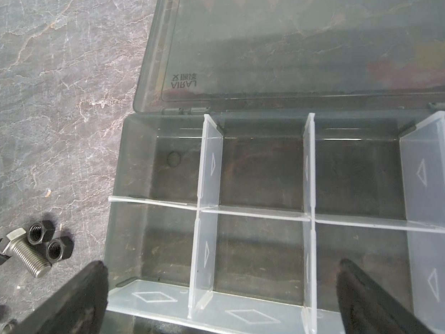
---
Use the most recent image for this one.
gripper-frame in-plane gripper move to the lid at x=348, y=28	4.8 inches right and 2.9 inches up
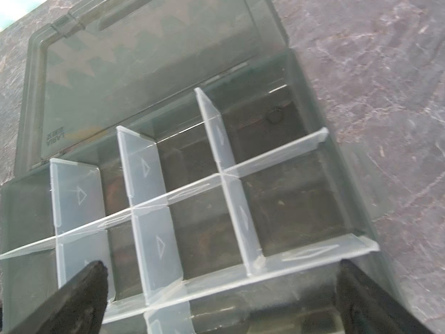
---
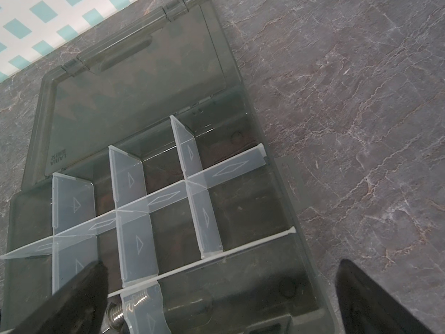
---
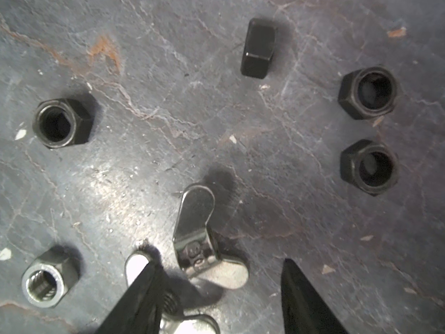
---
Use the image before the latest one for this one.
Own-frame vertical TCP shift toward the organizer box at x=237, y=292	Down
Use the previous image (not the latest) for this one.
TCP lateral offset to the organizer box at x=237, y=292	0.6 inches right
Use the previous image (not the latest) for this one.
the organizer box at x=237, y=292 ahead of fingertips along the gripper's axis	3.0 inches
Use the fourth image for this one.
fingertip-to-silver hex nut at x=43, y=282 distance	3.6 inches
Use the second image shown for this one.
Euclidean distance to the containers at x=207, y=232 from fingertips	4.8 inches
